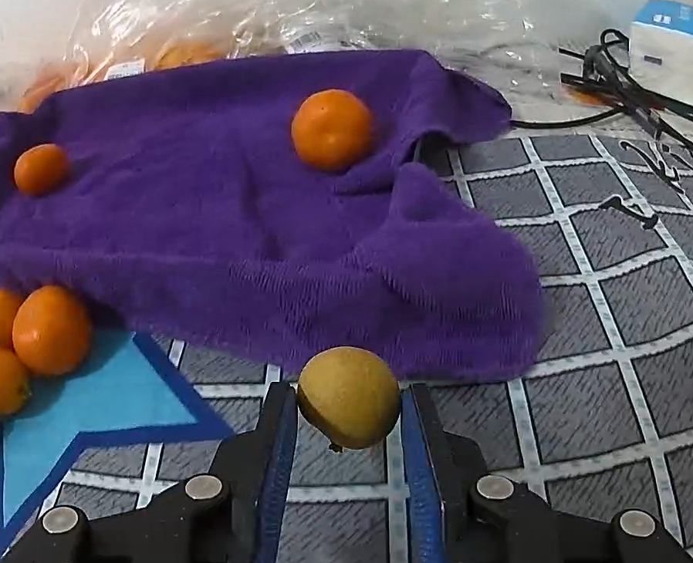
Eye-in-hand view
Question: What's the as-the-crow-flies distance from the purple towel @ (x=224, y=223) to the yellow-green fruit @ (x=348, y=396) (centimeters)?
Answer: Around 14.5 cm, point to point.

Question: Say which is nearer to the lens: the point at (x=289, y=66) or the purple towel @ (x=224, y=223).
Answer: The purple towel @ (x=224, y=223).

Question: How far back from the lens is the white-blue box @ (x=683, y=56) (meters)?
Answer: 0.259 m.

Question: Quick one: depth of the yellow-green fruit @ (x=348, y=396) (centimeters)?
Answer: Close to 11.0 cm.

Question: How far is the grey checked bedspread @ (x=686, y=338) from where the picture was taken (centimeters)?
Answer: It's about 14.4 cm away.

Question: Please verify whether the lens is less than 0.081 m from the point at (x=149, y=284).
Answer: nope

